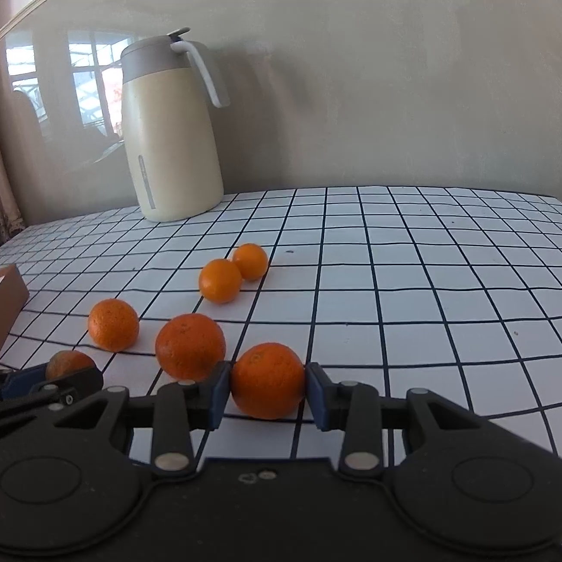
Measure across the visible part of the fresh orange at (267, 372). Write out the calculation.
Actual size ≈ 3.4 cm
Edges: (267, 342), (267, 419)
Apparent size = 419 - 342 = 77 px
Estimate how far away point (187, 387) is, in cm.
9.9
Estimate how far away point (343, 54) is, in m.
0.383
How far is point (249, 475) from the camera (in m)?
0.054
